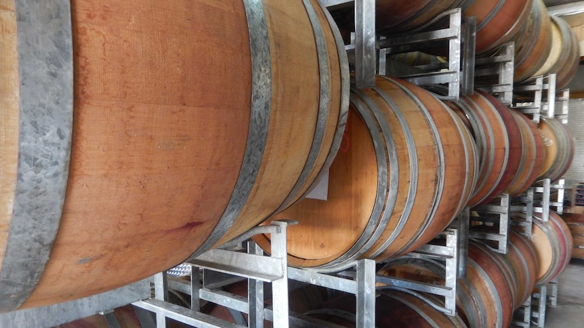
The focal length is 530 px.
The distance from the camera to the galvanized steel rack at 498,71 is 3359 mm.
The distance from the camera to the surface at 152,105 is 1065 mm.
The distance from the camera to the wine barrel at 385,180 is 1688 mm.
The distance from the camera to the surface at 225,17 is 1154 mm.
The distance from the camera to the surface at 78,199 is 1039 mm.
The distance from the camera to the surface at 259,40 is 1189 mm.
